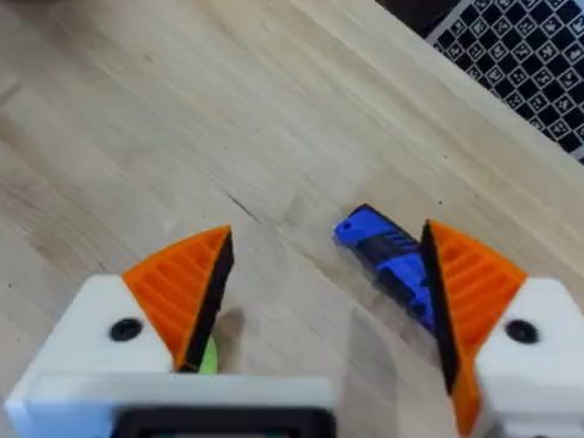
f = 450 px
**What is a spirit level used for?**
Checking whether a surface is level or plumb.

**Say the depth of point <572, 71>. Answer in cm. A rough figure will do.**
Approx. 120 cm

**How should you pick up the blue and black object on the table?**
Grip it firmly across its narrow sides.

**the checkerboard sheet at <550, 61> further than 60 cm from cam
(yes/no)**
Yes

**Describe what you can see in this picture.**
An open gripper with orange and white fingers is over a light wooden surface, with a blue and black object near the right finger, part of something green by the left finger, and a black-and-white patterned board in the top right corner.

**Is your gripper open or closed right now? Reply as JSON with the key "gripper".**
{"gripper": "open"}

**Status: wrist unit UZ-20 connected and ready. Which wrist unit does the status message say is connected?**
The connected wrist unit is UZ-20.

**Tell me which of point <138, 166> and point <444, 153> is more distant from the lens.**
Point <444, 153>

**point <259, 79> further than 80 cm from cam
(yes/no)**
No

